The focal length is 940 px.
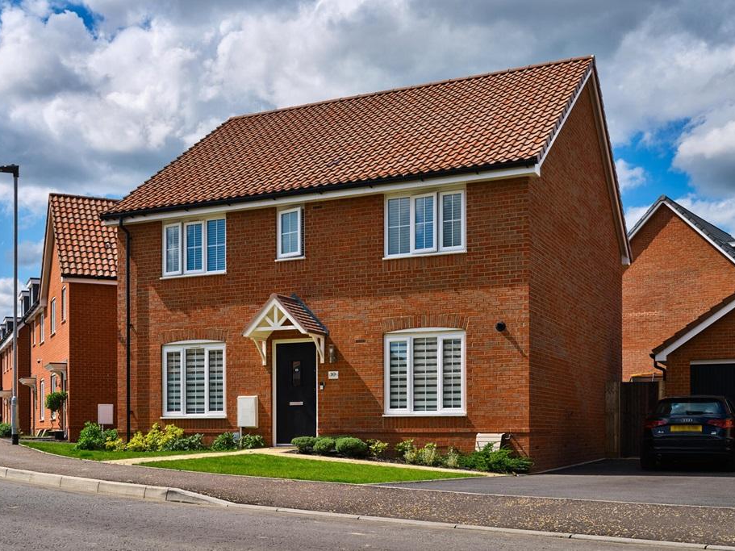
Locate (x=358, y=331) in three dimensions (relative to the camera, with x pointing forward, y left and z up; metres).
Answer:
(20.77, 0.20, -1.24)

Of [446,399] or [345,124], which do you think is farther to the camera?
[345,124]

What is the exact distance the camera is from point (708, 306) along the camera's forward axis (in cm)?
3494

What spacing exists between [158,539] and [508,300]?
1096 cm

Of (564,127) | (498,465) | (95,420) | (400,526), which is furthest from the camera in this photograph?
(95,420)

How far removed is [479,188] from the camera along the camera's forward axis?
64.9ft

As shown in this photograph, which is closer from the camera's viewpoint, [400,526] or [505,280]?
[400,526]

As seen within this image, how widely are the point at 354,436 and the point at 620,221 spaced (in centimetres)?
1146

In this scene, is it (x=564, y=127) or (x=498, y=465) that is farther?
(x=564, y=127)

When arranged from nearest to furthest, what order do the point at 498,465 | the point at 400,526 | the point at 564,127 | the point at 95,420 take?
1. the point at 400,526
2. the point at 498,465
3. the point at 564,127
4. the point at 95,420

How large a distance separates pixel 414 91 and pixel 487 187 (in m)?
6.97

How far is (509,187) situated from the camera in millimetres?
19478

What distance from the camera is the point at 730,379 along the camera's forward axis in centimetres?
2235

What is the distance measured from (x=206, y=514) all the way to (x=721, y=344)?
14.8 metres

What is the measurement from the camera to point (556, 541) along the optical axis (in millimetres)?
10092

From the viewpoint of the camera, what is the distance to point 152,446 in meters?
22.5

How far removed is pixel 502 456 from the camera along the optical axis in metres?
18.3

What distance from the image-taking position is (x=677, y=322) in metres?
35.3

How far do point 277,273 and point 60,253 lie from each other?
11.1 meters

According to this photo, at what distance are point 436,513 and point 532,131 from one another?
10641mm

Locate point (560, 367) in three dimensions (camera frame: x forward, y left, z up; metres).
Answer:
(21.34, -4.36, -2.08)

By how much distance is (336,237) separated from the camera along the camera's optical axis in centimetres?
2131

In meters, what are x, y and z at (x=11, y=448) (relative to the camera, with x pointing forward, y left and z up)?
(23.21, 8.76, -4.25)
